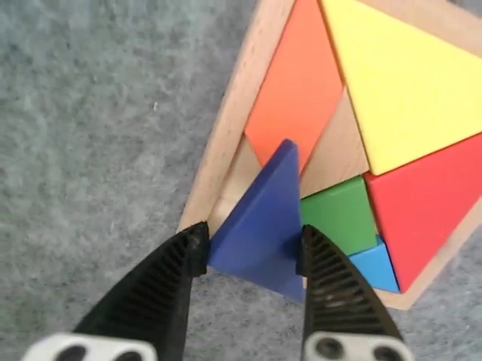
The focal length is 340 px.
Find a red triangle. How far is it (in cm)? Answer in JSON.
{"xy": [422, 198], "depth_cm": 14.6}
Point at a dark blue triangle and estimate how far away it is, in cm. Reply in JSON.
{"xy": [263, 221], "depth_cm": 11.5}
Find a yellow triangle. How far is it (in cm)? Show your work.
Position in the image: (403, 75)
Opposite edges: (348, 88), (468, 53)
Size in the image = sqrt((468 - 348)^2 + (88 - 53)^2) = 125 px
Physical size ≈ 4.3 cm
Distance from the camera = focal length * physical size / size in the image = 340 * 4.3 / 125 = 11.7 cm
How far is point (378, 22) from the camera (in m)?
0.108
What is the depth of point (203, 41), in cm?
11.0
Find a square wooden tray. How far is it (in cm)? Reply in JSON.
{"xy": [227, 113], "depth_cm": 11.7}
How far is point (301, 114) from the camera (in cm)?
12.1
